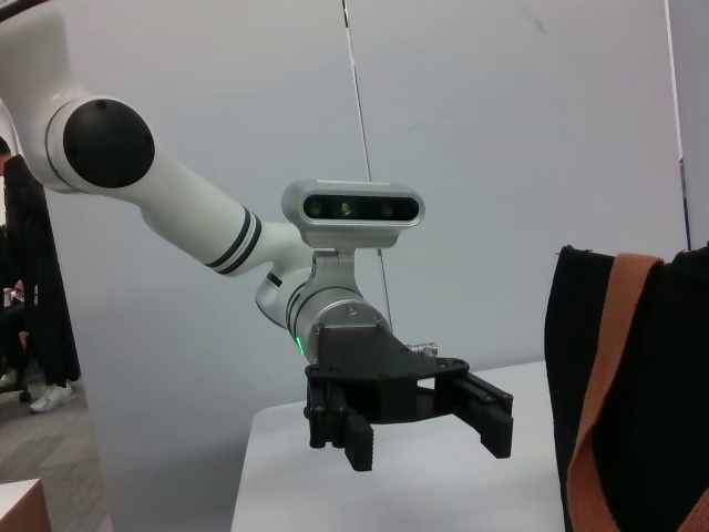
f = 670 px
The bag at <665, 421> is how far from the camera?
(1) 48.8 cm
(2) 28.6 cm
2
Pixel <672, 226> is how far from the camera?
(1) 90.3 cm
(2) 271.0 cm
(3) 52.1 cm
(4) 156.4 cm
1
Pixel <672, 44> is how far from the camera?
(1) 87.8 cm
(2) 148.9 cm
1
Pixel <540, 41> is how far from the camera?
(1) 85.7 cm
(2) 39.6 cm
1
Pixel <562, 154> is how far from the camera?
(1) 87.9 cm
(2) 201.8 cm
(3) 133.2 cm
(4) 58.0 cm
1
